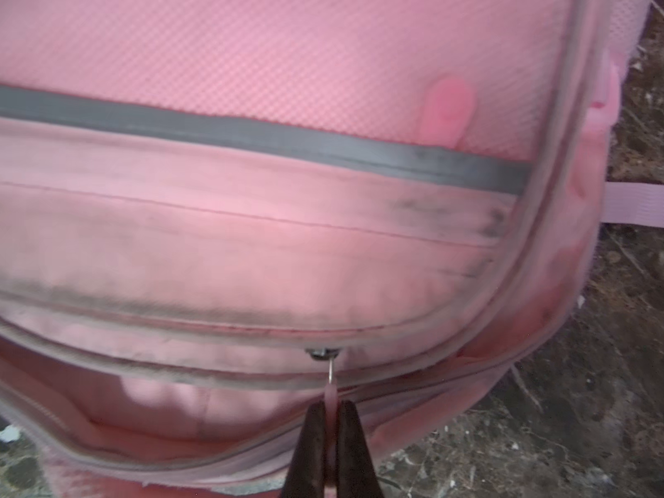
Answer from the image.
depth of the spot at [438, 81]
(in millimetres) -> 75 millimetres.
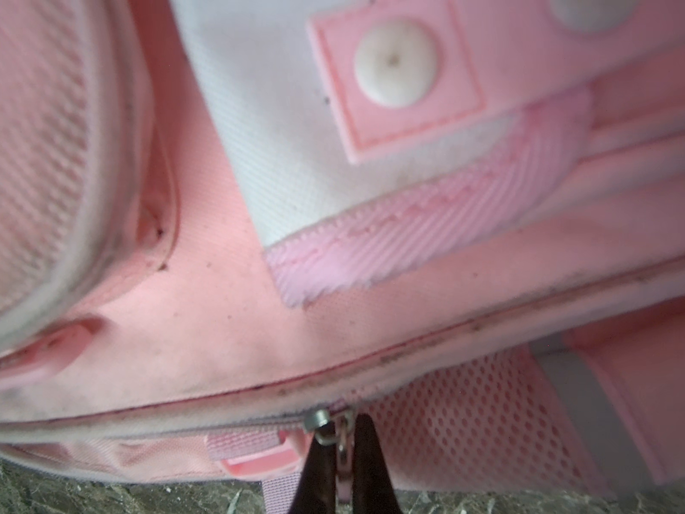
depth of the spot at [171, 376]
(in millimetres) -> 75 millimetres.
